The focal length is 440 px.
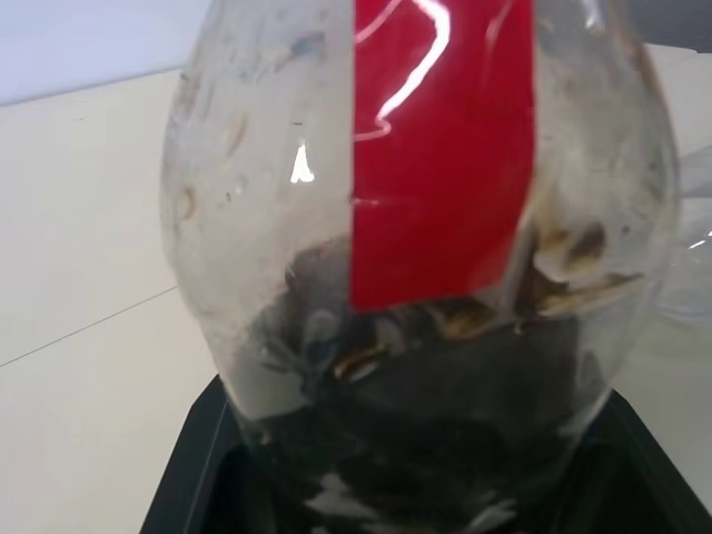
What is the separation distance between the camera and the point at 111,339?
0.20 meters

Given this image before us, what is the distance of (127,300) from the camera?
0.22m

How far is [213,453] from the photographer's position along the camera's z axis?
64mm

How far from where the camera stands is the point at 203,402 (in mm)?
70

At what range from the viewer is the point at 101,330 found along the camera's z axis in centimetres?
20.8

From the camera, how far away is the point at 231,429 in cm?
6.7

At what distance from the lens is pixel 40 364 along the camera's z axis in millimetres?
194

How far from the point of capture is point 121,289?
0.754 ft
